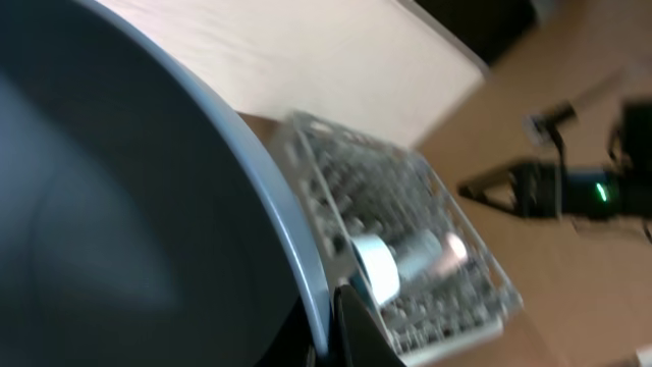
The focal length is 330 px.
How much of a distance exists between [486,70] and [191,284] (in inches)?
44.58

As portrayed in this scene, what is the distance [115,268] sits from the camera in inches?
5.72

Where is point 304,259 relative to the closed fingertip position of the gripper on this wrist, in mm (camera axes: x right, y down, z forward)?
(-4, -17, -24)

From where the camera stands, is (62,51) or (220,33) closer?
(62,51)

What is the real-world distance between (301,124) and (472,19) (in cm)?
55.7

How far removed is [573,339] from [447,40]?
2.801ft

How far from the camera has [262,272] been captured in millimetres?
120

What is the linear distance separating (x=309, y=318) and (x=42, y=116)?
0.13m

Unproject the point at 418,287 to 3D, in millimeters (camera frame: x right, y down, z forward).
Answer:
(180, 209, 663)

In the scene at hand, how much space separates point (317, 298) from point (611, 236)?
3.387 feet

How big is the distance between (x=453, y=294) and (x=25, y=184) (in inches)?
29.51

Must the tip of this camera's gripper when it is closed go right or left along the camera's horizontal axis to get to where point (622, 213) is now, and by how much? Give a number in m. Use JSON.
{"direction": "right", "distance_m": 0.295}

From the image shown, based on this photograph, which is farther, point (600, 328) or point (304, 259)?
point (600, 328)

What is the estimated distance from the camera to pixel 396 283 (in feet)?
1.59

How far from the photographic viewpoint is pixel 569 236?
2.861 ft

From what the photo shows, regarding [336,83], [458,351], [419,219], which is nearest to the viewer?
[458,351]

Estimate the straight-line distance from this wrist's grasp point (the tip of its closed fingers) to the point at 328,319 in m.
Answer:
0.03

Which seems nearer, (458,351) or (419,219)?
(458,351)

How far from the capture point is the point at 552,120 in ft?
1.22

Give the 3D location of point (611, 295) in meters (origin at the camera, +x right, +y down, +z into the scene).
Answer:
(0.701, 0.275, 0.810)

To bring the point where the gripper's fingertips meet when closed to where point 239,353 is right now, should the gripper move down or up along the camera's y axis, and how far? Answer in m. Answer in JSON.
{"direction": "down", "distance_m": 0.031}

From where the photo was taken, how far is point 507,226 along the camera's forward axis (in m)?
0.98

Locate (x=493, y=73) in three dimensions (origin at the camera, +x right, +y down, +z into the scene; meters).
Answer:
(0.512, -0.341, 1.020)

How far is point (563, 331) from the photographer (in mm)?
876

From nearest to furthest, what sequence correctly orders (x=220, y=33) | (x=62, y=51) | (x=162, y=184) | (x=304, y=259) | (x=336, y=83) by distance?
(x=304, y=259)
(x=62, y=51)
(x=162, y=184)
(x=220, y=33)
(x=336, y=83)

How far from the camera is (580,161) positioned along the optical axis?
33.87 inches

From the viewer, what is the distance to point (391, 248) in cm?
66.7
